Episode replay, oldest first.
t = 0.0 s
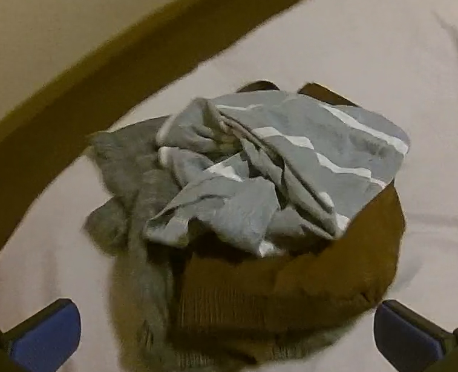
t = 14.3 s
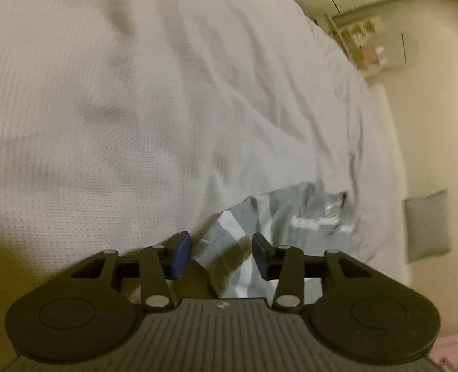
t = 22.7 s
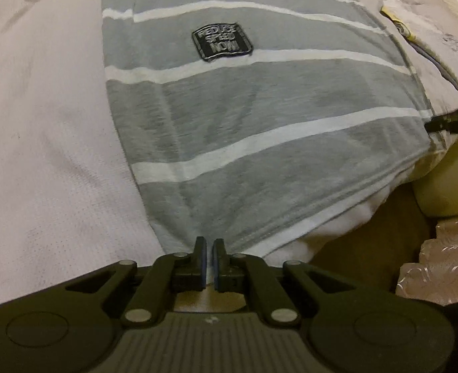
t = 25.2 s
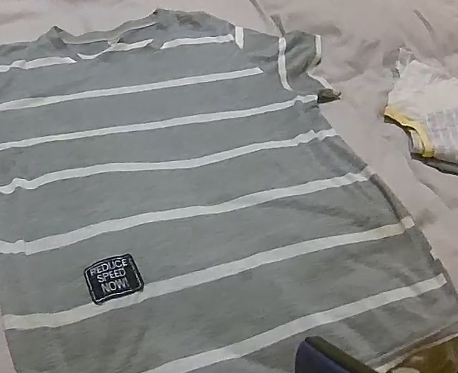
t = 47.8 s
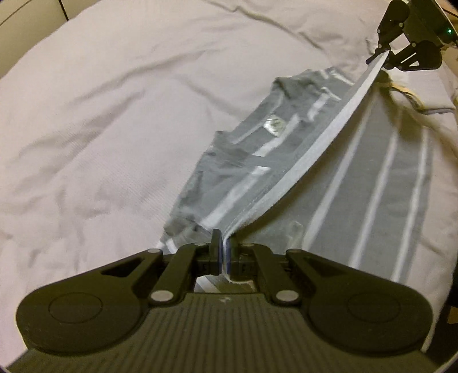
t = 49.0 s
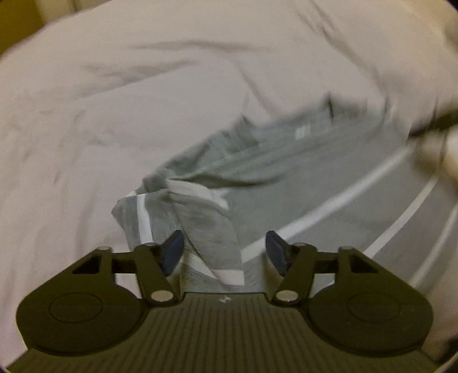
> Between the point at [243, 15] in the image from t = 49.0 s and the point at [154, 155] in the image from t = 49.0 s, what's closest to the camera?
The point at [154, 155] in the image from t = 49.0 s
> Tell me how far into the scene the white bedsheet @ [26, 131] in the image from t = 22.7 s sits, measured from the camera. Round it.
Around 14 cm
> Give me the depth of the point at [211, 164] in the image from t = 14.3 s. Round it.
Around 16 cm
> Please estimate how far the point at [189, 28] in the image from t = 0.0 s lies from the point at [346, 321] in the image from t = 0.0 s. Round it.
Around 148 cm
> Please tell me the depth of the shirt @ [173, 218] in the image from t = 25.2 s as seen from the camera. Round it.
Around 52 cm
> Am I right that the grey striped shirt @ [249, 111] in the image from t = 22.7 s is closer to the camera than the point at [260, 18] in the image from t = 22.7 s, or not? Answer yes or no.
Yes
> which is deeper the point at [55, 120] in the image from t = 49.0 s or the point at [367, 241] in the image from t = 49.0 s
The point at [55, 120] in the image from t = 49.0 s
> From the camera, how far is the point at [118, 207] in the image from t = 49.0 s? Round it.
Around 21 cm
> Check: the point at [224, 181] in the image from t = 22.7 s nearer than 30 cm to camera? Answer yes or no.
Yes
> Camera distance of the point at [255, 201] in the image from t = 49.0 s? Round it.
Around 23 cm
